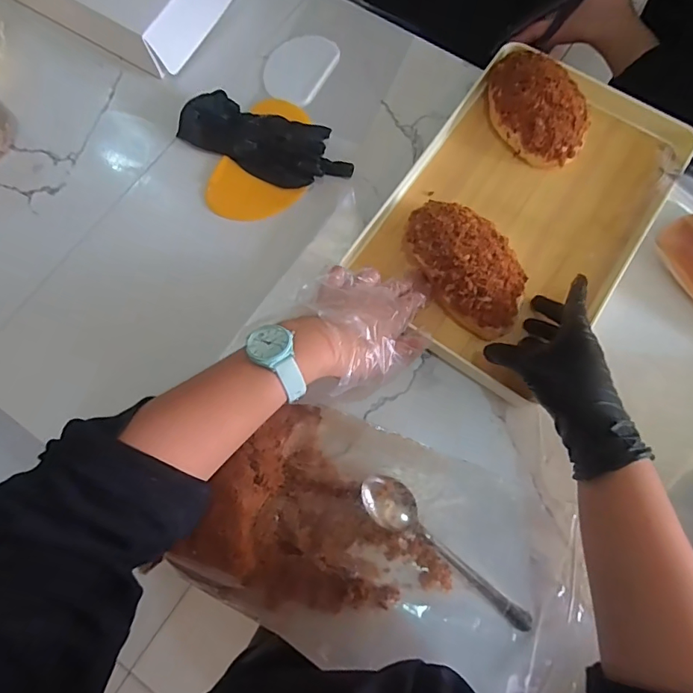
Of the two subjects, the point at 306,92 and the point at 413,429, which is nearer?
the point at 413,429

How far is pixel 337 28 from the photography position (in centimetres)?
55.1

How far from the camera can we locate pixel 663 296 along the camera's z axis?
1.477 feet

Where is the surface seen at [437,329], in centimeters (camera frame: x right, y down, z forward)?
(8.8, -1.6, 45.2)

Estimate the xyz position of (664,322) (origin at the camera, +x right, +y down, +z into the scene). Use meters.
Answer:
(0.309, -0.023, 0.452)

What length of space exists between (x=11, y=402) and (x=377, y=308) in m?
0.412

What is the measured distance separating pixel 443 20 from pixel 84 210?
1.170 metres

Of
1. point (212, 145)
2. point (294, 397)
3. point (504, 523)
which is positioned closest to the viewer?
point (294, 397)

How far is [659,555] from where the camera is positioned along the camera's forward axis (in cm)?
28.1

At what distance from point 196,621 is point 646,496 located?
1195 millimetres

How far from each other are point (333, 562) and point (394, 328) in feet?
0.672

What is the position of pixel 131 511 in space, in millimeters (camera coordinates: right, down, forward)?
(-121, 93, 260)

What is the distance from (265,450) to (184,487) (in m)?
0.096

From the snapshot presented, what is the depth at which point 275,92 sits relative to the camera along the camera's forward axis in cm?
53.0

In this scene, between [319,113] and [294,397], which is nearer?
[294,397]

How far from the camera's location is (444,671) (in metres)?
0.226

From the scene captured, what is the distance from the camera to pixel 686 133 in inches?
18.92

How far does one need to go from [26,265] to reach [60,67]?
9.82 inches

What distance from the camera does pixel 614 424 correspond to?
0.309 m

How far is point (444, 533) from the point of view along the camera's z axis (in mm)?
406

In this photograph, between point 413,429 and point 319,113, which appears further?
point 319,113

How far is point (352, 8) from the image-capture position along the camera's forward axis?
558mm

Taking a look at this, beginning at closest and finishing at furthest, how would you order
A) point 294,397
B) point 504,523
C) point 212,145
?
1. point 294,397
2. point 504,523
3. point 212,145
